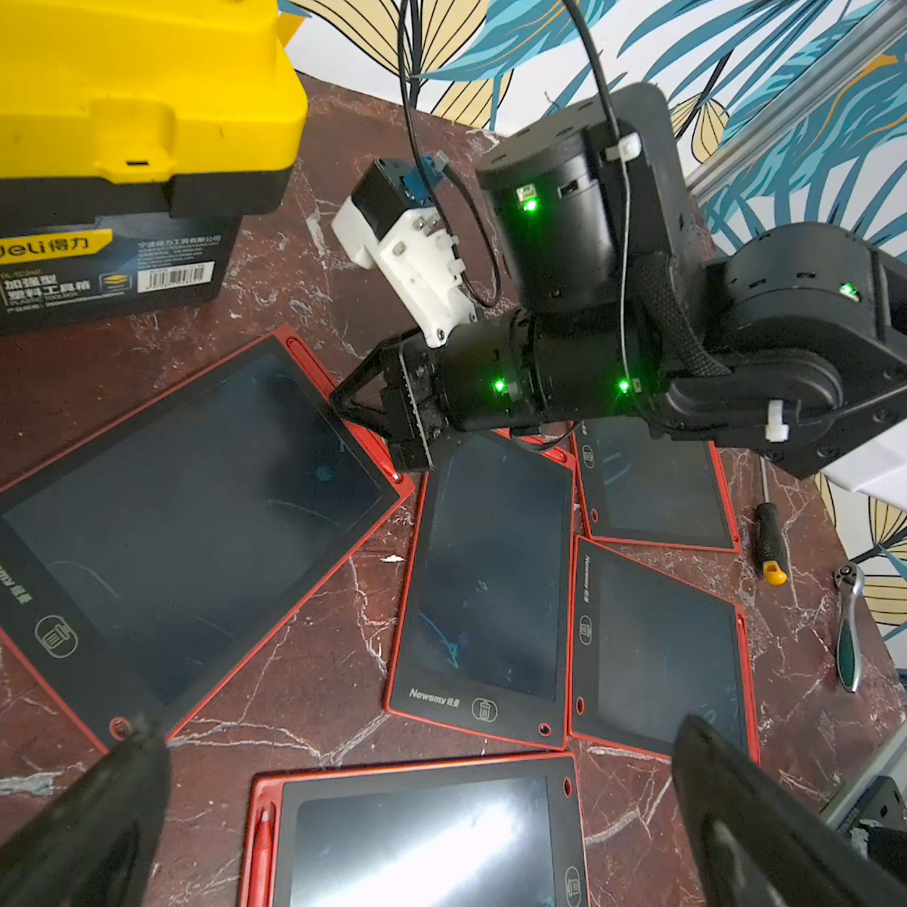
<question>Report the stylus at [263, 823]'s offset above or below the gripper's aim line in the gripper frame. Give it in cm. Roughly is fine.</question>
<answer>19 centimeters down</answer>
<question>Am I, at my fingertips, closer than 50 centimeters to the writing tablet at [137, 561]? Reply YES or NO.</question>
<answer>YES</answer>
<question>Is the stylus at [263, 823] left or right of the gripper, and by how much? Give it in cm. Roughly is fine.</question>
<answer>8 centimeters left</answer>
